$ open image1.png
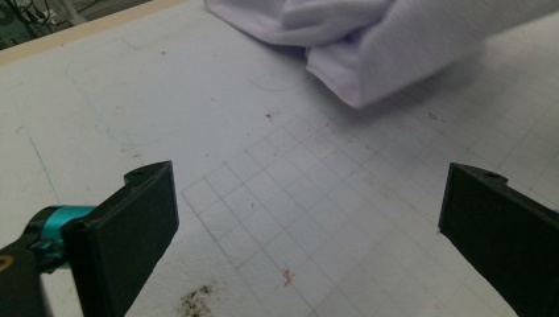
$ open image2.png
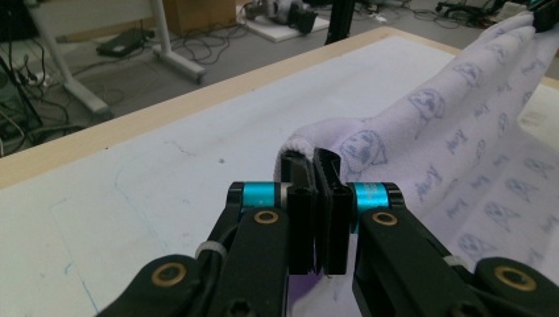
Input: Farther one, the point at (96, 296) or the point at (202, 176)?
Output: point at (202, 176)
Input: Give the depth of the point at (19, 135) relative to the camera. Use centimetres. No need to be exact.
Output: 125
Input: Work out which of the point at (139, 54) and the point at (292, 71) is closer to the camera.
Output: point at (292, 71)
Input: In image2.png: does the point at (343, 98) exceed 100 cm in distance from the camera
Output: No
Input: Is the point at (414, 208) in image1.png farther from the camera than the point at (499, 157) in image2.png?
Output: No
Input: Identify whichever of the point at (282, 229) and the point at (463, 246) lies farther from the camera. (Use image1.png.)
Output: point at (282, 229)
